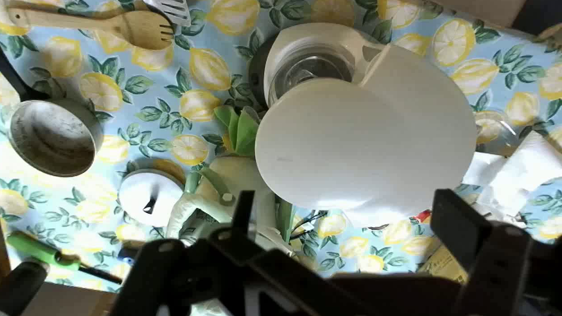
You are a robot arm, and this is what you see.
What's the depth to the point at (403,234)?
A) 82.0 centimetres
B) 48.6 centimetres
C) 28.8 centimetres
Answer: A
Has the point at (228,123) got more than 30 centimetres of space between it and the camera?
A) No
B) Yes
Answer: B
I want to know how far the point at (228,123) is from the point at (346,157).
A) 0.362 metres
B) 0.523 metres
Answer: A
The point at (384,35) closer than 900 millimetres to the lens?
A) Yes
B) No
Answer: A
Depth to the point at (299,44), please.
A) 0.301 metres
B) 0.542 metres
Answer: B
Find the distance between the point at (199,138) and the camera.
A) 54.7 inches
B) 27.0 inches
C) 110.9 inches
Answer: B
